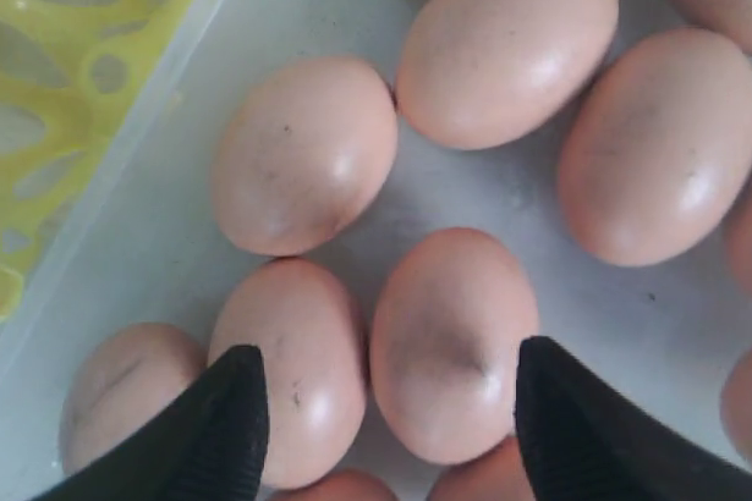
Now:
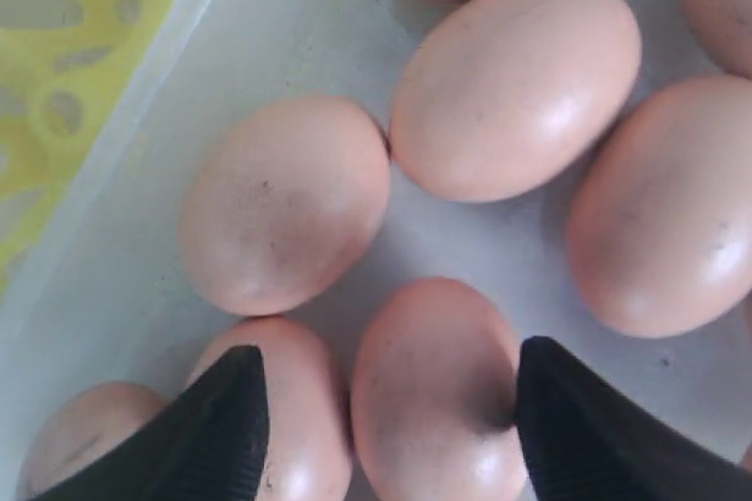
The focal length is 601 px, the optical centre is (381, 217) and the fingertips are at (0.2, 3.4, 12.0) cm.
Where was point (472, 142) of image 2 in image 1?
[469, 92]
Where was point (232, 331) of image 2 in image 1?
[259, 272]
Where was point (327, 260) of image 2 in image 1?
[341, 208]
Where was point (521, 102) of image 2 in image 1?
[511, 53]
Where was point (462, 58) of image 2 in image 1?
[458, 17]
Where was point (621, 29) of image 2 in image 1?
out of view
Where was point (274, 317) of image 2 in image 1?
[298, 258]
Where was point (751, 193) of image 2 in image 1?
[718, 125]
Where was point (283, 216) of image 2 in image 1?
[302, 167]
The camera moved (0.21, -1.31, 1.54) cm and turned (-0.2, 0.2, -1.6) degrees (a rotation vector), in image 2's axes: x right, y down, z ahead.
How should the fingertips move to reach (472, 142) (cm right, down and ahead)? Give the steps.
In image 1: (469, 92)
Lens distortion: small
Corrected for the turn = (469, 92) rotated by (0.2, -0.2, 1.6) degrees = (470, 92)
Disparity in y = 92 − 142 = -50 px
Pixels from centre = 92 − 217 = -125 px
Depth = (focal length × move down − pixels from centre × move ahead) ÷ disparity = (601 × (-1.31) − (-125) × 1.54) ÷ (-50) = (-787.31 − (-192.5)) ÷ (-50) = -594.81 ÷ (-50) = 11.9 cm
Right of the camera = (x − centre x) × depth ÷ focal length = (472 − 381) × 11.9 ÷ 601 = 1.8 cm
Down from the camera = (y − centre y) × depth ÷ focal length = (142 − 217) × 11.9 ÷ 601 = -1.5 cm
From the fingertips = (right, down, depth) − fingertips = (1.8, -1.5, 11.9) − (0.2, 3.4, 12.0) = (1.6, -4.9, -0.1) cm
Is that point where the fingertips would close? no
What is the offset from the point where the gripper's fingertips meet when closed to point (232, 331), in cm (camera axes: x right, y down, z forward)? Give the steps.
In image 1: (259, 272)
Lens distortion: small
Corrected for the turn = (259, 272) rotated by (0.2, -0.2, 1.6) degrees = (255, 266)
Disparity in y = 266 − 331 = -65 px
Pixels from centre = 266 − 217 = 49 px
Depth = (focal length × move down − pixels from centre × move ahead) ÷ disparity = (601 × (-1.31) − 49 × 1.54) ÷ (-65) = (-787.31 − 75.46) ÷ (-65) = -862.77 ÷ (-65) = 13.3 cm
Right of the camera = (x − centre x) × depth ÷ focal length = (232 − 381) × 13.3 ÷ 601 = -3.3 cm
Down from the camera = (y − centre y) × depth ÷ focal length = (331 − 217) × 13.3 ÷ 601 = 2.5 cm
From the fingertips = (right, down, depth) − fingertips = (-3.3, 2.5, 13.3) − (0.2, 3.4, 12.0) = (-3.5, -0.9, 1.3) cm
Is that point where the fingertips would close? no
